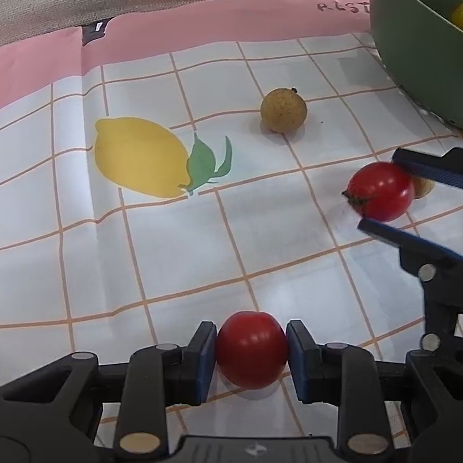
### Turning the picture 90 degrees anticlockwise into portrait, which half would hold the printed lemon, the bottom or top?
bottom

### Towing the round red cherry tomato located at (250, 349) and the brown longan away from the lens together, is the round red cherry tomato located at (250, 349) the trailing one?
yes

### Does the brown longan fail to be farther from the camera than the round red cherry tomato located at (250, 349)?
no

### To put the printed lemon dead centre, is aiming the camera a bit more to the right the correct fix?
no

